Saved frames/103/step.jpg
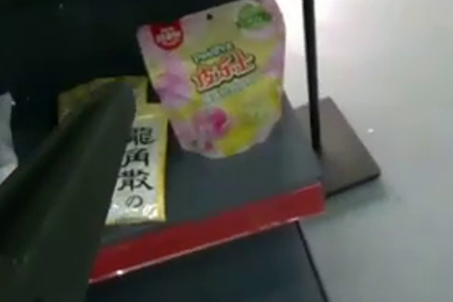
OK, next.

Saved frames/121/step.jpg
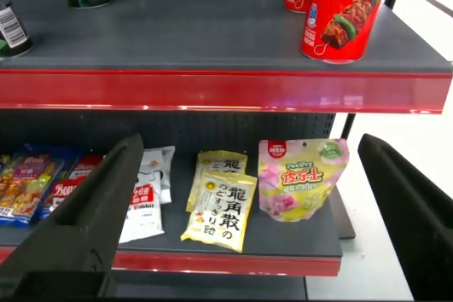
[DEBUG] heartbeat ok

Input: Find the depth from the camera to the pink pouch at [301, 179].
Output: 55.8 centimeters
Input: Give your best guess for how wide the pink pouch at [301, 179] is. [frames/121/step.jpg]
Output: 15.9 centimeters
